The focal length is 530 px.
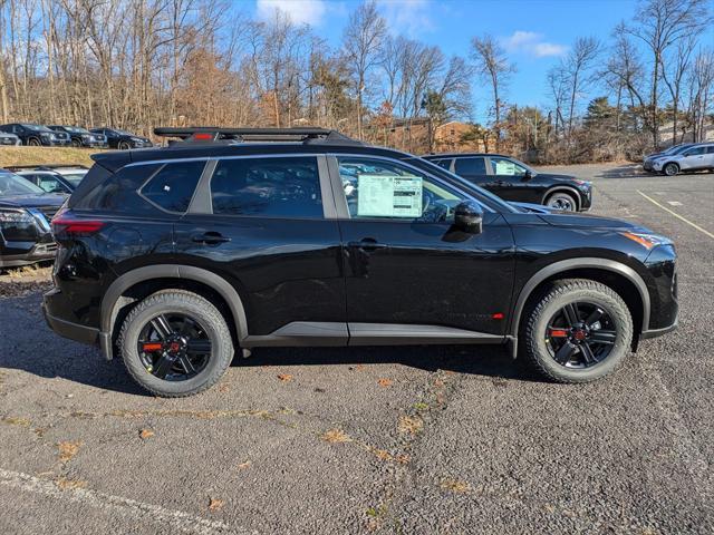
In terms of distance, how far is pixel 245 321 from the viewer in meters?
3.73

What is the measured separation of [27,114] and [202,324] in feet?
169

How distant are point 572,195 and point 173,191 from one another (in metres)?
10.5

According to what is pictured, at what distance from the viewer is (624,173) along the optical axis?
104ft

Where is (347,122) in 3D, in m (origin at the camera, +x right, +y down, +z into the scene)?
(-0.93, -14.28, 51.97)

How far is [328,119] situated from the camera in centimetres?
4928

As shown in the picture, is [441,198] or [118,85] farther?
[118,85]

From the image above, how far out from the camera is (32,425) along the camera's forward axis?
3463 millimetres

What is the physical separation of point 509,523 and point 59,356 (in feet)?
13.2

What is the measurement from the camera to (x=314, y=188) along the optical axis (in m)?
3.77

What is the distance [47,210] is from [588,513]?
25.6 feet

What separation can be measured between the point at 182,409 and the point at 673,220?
1245 centimetres

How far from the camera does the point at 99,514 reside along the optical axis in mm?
2580

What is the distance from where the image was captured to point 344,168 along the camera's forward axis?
3.78 metres

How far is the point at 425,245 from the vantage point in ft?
12.0

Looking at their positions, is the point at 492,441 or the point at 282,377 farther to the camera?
the point at 282,377

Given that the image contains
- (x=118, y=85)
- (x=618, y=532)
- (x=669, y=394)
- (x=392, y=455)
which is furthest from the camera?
(x=118, y=85)

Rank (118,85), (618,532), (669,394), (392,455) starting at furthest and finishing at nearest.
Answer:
(118,85)
(669,394)
(392,455)
(618,532)

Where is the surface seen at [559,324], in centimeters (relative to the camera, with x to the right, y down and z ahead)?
(146, 41, 382)

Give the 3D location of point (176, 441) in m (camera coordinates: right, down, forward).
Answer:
(-1.09, 1.06, 3.22)

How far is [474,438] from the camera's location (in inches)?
125

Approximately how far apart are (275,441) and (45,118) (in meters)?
51.7

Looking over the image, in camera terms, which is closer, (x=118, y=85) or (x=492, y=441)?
(x=492, y=441)
